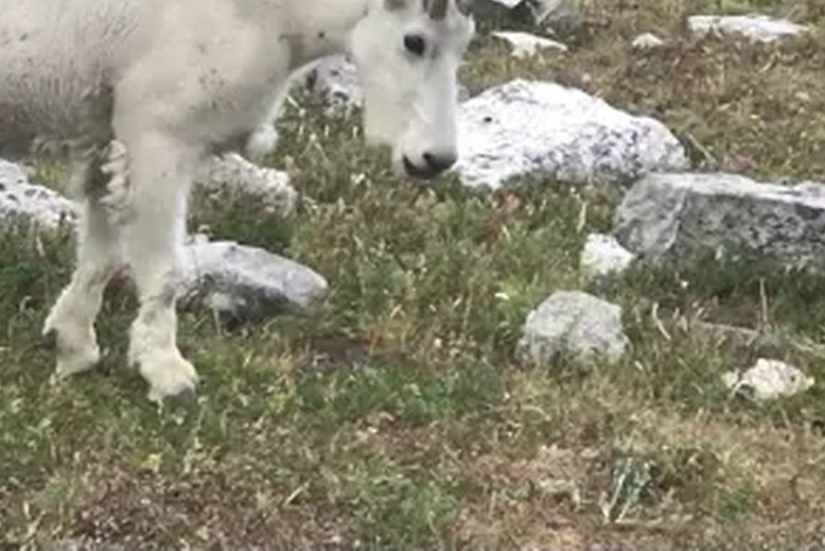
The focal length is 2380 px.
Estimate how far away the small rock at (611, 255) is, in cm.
1260.9
